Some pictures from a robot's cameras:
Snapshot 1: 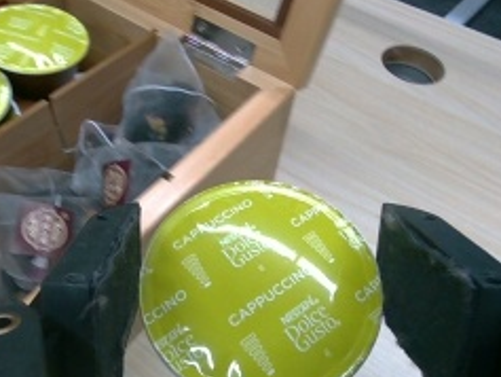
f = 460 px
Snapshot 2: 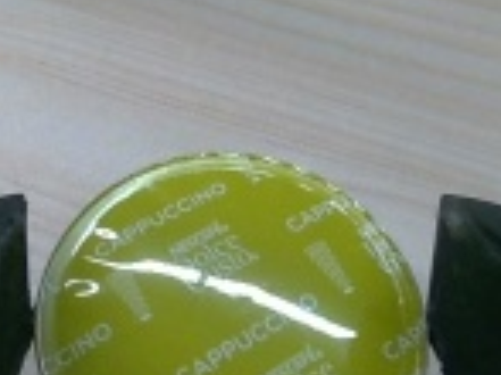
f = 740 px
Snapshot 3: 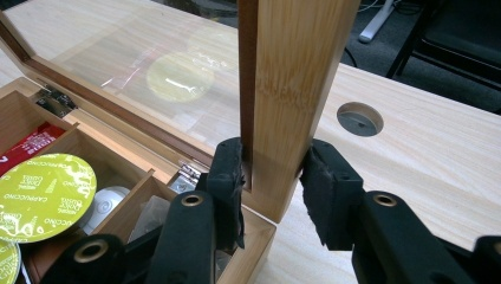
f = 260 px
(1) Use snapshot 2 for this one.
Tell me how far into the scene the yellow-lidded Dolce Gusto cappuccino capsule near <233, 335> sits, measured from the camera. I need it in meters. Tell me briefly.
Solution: Looks like 0.084 metres.
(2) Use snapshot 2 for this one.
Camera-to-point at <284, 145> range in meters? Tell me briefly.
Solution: About 0.162 metres from the camera.
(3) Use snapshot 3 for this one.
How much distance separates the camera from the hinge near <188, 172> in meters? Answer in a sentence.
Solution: It's about 0.153 metres away.
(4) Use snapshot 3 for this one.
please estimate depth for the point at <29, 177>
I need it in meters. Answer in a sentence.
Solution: The camera is 0.148 metres from the point at <29, 177>.
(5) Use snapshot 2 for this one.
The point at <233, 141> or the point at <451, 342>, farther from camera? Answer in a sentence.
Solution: The point at <233, 141> is further away.
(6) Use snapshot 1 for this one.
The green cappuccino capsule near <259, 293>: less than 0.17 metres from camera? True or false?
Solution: true
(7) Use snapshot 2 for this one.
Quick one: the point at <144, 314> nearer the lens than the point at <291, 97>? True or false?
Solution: true
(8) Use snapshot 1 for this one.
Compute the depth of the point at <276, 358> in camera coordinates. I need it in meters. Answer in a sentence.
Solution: That's 0.084 metres.
